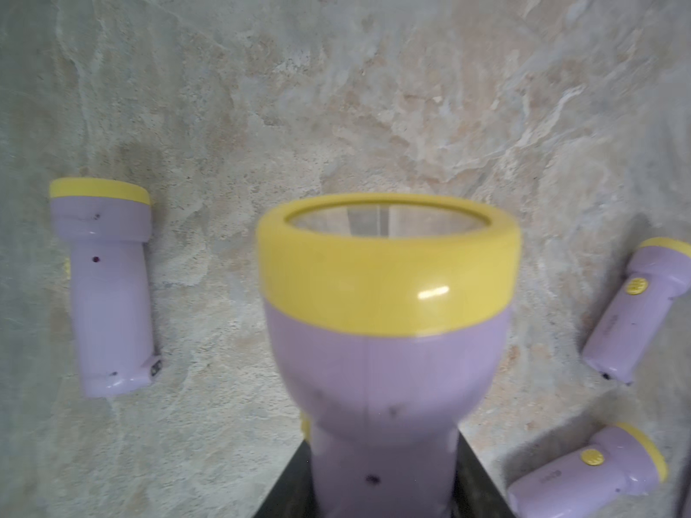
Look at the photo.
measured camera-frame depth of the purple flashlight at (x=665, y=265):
24.5 cm
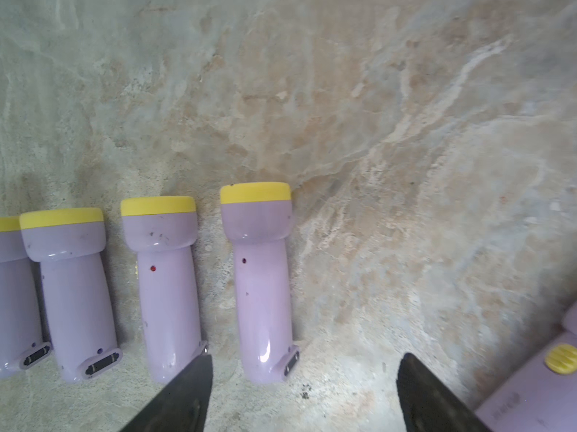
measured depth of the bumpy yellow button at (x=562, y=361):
13.8 cm
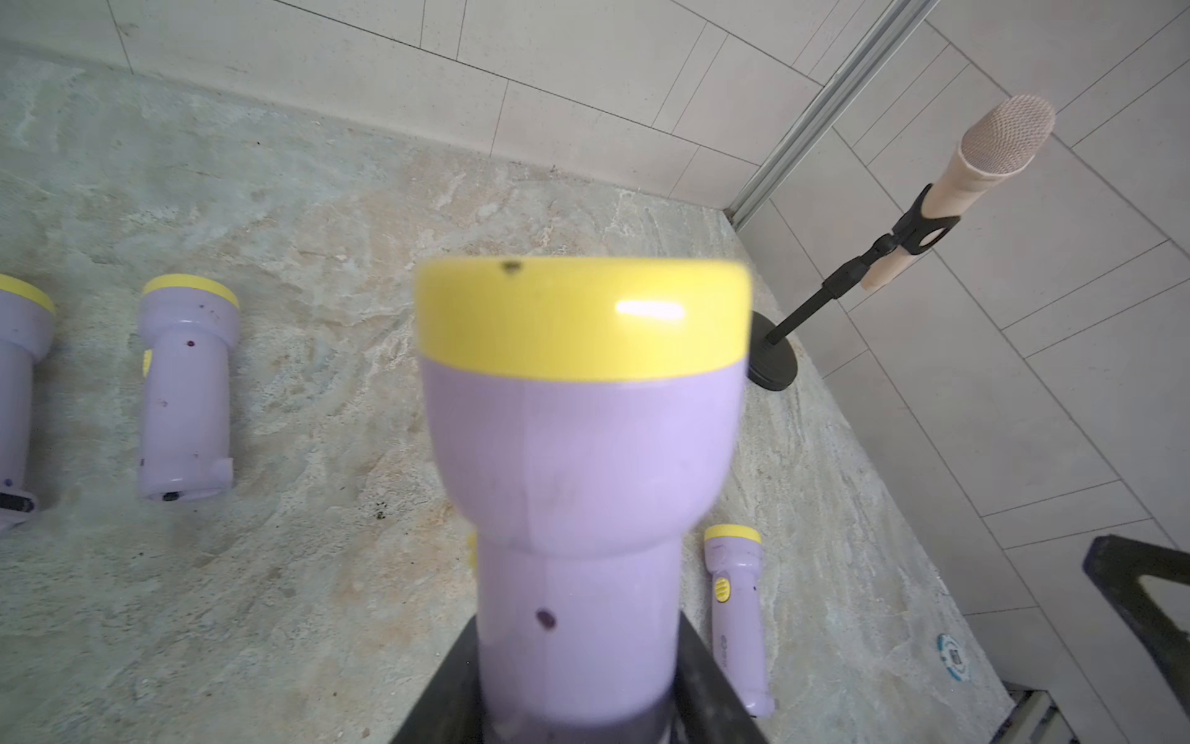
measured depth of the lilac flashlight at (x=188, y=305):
24.3 cm
